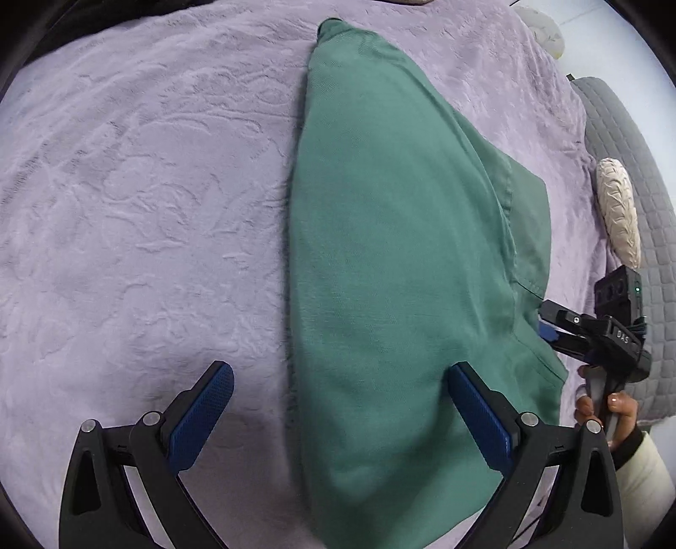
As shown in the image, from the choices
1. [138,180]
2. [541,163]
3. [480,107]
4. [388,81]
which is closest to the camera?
[138,180]

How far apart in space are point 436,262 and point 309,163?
0.079m

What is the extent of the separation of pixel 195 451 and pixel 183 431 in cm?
1.2

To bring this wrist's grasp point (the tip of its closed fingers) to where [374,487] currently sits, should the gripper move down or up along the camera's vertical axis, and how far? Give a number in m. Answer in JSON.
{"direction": "down", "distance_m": 0.058}

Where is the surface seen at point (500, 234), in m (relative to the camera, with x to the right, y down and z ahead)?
(0.117, -0.039, 0.162)

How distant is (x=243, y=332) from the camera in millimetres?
116

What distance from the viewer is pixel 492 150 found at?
0.172m

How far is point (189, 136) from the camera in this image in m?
0.109

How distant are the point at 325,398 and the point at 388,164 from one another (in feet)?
0.365

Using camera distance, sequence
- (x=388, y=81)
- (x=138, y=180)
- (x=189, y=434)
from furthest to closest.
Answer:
(x=388, y=81)
(x=138, y=180)
(x=189, y=434)

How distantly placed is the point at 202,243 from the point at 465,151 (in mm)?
165

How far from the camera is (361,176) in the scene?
0.115 m

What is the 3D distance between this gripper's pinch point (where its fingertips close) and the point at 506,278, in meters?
0.144

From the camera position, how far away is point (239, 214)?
120 mm

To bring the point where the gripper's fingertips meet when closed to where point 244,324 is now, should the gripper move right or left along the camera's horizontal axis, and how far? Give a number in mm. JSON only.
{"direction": "left", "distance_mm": 44}

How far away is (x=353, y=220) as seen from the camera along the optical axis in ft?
0.376

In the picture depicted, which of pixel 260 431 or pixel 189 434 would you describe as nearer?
pixel 189 434

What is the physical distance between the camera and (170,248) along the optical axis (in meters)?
0.103

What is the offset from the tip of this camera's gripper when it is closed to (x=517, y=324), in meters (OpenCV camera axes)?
(0.154, -0.003, 0.059)

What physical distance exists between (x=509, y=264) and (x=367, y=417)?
160 millimetres

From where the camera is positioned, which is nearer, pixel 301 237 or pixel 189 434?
pixel 189 434

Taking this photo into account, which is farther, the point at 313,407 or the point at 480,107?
the point at 480,107

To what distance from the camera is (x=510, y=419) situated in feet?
0.217

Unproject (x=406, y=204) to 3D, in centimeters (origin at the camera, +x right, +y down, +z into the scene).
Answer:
(3.2, -4.0, 11.9)

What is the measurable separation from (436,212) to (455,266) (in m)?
0.030

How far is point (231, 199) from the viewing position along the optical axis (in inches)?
4.68

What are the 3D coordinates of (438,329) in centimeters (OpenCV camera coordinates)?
(4.7, 2.0, 12.0)
